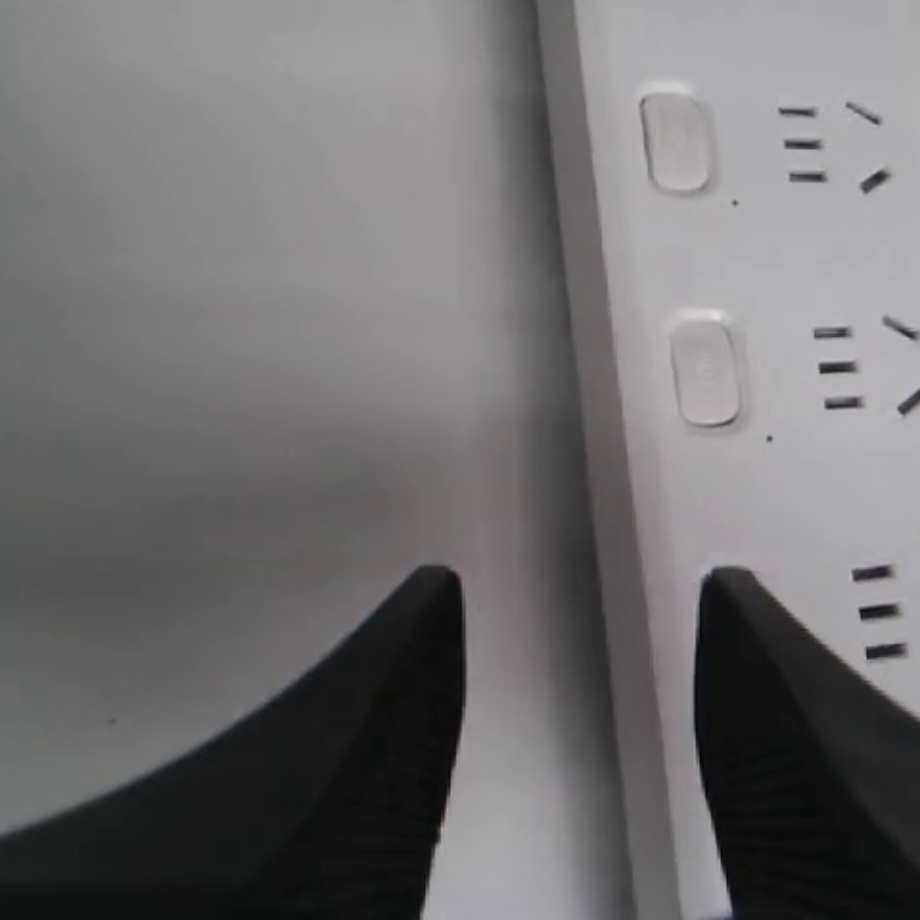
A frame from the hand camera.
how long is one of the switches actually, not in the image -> 0.018m
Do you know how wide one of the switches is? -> 0.012m
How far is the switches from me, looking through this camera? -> 0.160m
